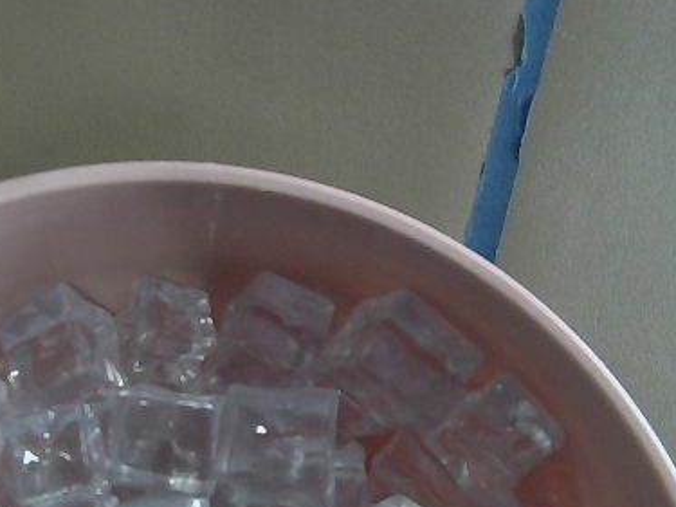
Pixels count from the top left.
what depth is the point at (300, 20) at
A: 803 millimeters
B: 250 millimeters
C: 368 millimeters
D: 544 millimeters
B: 250 millimeters
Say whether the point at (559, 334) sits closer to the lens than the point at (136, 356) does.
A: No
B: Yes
B: Yes
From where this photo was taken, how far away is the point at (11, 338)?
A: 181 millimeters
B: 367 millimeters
A: 181 millimeters
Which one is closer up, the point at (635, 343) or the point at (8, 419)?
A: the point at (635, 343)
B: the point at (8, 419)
B: the point at (8, 419)
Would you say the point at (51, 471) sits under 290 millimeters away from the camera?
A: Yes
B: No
A: Yes
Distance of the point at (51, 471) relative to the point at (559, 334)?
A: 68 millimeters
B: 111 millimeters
B: 111 millimeters
